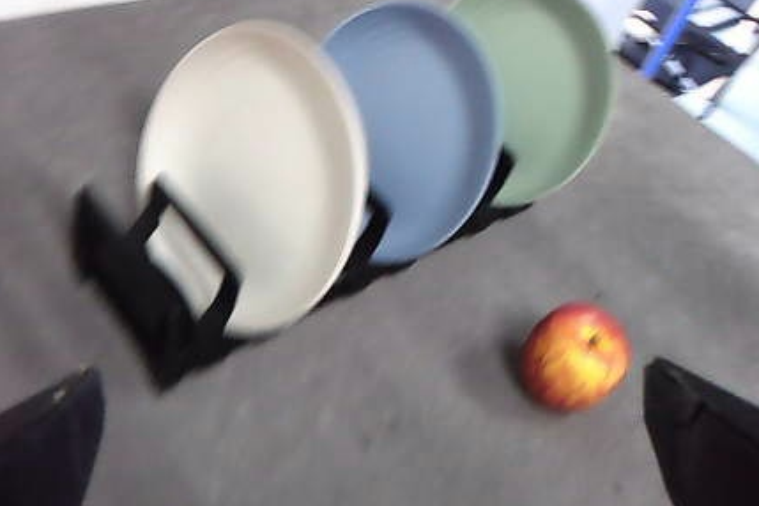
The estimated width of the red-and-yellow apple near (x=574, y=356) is 8.5 cm.
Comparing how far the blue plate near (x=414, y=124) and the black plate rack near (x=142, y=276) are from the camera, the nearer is the black plate rack.
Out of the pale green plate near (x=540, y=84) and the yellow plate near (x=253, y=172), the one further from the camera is the pale green plate.
